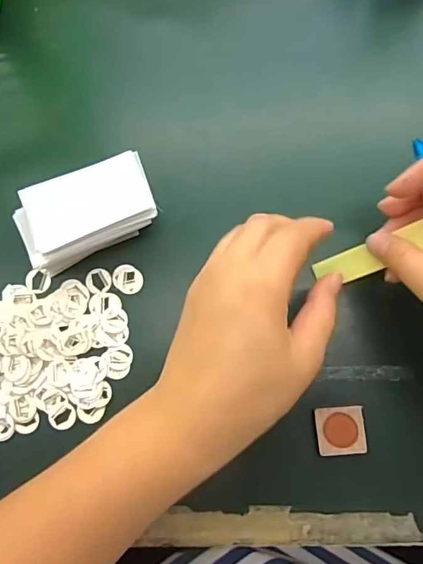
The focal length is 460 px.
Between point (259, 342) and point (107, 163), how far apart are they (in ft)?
0.505

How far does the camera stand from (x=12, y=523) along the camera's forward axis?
0.749 feet

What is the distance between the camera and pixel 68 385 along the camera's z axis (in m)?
0.306

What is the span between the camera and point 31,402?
11.97 inches

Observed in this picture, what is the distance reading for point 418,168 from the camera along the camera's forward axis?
253mm

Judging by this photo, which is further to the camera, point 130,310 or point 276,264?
point 130,310

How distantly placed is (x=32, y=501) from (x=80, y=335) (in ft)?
0.353

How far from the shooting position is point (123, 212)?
0.955ft

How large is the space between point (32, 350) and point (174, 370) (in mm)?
121

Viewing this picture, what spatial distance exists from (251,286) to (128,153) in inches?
5.21

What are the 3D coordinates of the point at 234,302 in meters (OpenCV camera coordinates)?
(0.011, 0.010, 0.222)

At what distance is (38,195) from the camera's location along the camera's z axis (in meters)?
0.287

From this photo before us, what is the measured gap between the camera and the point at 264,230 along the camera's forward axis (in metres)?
0.247

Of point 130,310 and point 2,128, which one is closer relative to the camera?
point 130,310

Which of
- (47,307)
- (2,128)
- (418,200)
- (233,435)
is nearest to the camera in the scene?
(233,435)

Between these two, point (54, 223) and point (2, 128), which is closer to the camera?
point (54, 223)

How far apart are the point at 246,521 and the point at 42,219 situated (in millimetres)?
232

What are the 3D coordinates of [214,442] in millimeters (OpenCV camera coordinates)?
(1, 77, 220)

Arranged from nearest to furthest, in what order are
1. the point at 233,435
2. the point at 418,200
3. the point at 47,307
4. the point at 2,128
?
the point at 233,435, the point at 418,200, the point at 47,307, the point at 2,128

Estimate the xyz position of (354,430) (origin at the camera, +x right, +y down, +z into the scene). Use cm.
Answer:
(8.9, 9.4, 29.5)

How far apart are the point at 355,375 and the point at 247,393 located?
0.378ft

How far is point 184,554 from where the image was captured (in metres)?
0.367

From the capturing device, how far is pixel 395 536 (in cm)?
29.1
